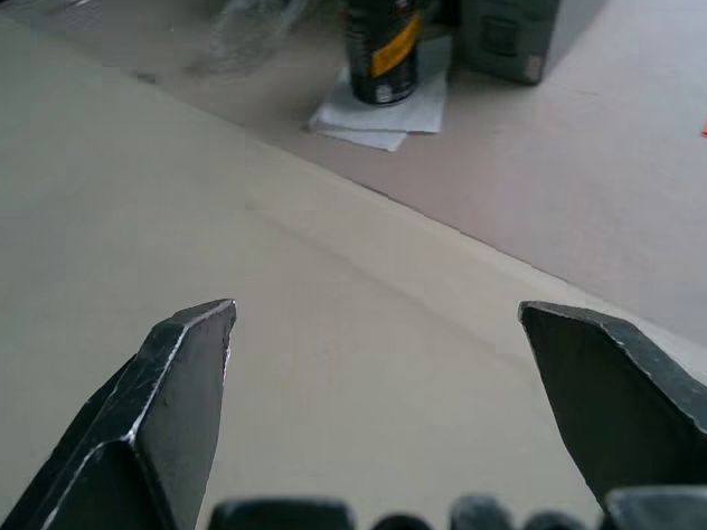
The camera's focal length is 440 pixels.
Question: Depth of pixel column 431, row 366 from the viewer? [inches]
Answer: approximately 8.9 in

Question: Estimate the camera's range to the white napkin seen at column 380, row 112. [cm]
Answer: approximately 34.1 cm

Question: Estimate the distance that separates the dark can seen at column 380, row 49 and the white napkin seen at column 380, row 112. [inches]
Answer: approximately 1.8 in

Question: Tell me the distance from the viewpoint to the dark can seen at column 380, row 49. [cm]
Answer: approximately 31.3 cm

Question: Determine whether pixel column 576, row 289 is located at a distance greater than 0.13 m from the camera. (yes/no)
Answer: yes

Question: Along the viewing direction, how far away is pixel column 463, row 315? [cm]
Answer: approximately 24.2 cm

